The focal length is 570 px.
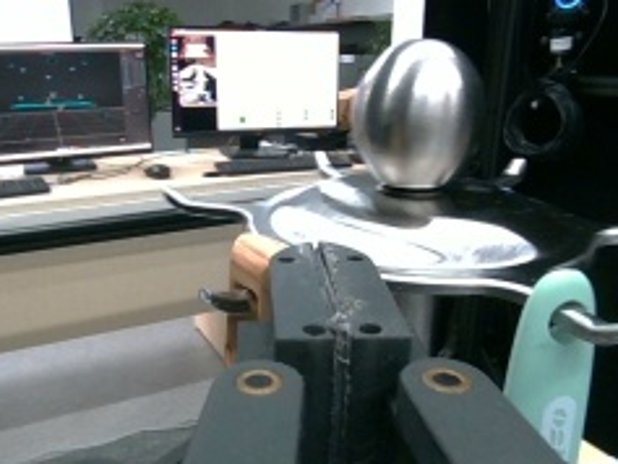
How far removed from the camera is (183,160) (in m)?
1.95

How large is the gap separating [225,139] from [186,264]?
529 millimetres

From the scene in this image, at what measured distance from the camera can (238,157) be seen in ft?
6.51

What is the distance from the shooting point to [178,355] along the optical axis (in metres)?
2.19

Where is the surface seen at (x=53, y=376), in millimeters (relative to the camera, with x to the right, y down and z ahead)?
(-939, 531, 1997)

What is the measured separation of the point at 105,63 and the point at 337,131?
86.5 cm

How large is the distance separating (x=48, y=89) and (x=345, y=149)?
106.5cm

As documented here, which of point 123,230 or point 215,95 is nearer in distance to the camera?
point 123,230

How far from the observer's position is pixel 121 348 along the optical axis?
7.307ft

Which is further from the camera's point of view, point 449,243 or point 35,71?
point 35,71

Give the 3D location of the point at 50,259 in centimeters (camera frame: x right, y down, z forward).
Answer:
(-69.9, 7.4, 148.3)

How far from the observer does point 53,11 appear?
4.07 m

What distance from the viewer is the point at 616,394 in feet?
4.39

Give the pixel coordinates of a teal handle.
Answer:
[551, 368]

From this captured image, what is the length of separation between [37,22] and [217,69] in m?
2.88

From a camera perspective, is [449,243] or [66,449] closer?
[449,243]

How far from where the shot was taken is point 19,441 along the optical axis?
1.65 meters

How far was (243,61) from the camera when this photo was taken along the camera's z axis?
1.93 metres
